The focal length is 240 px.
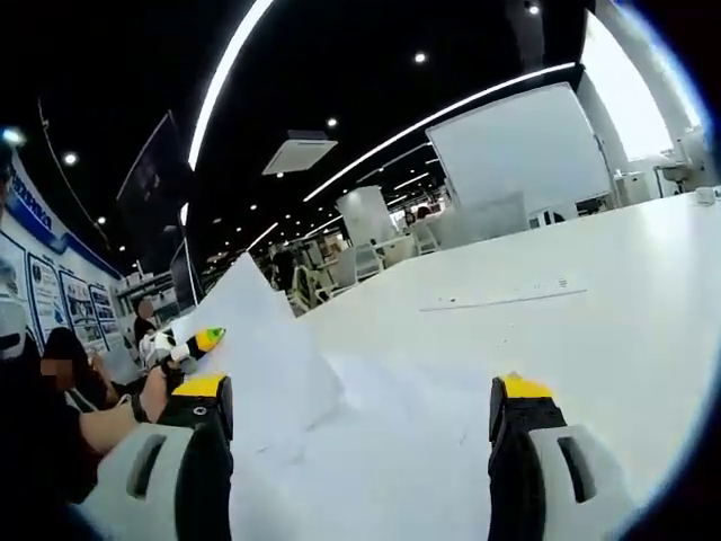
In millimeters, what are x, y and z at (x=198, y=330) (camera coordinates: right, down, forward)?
(-263, 92, 312)

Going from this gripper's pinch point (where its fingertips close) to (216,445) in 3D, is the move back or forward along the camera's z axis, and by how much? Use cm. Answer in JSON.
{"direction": "back", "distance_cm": 7.1}

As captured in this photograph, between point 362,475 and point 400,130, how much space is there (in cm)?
468.2

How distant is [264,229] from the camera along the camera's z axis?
4997 mm

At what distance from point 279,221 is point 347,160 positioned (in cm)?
199.9

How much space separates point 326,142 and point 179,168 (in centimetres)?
298.5

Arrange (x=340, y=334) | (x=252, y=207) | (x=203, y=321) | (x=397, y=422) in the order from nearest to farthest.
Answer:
(x=397, y=422) → (x=203, y=321) → (x=340, y=334) → (x=252, y=207)

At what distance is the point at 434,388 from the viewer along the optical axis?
20.2 cm

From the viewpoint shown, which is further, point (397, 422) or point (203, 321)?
point (203, 321)

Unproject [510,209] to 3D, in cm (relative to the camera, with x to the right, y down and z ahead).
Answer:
(61.0, -26.4, 80.3)

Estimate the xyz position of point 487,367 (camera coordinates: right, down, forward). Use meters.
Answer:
(0.122, 0.091, 0.194)

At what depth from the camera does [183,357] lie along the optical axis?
266mm

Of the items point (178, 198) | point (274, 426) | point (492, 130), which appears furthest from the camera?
point (492, 130)

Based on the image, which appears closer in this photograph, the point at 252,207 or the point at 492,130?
the point at 492,130

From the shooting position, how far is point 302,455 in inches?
6.26

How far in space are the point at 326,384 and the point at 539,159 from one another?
4.056 feet

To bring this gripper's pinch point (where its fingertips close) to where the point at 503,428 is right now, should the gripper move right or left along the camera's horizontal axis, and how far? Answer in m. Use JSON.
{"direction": "right", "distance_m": 0.039}

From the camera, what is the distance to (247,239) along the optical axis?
4.921m

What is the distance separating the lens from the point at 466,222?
995 mm

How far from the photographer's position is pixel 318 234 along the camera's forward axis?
16.789 feet

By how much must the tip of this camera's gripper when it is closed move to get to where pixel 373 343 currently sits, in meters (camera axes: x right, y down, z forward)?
(0.008, 0.054, 0.234)

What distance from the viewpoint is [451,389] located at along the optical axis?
0.189 metres

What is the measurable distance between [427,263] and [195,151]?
2679mm

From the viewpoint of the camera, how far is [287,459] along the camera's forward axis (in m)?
0.157

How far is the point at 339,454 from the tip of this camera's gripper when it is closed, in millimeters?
100

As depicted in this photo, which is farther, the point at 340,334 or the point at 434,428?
the point at 340,334

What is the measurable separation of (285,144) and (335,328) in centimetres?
303.0
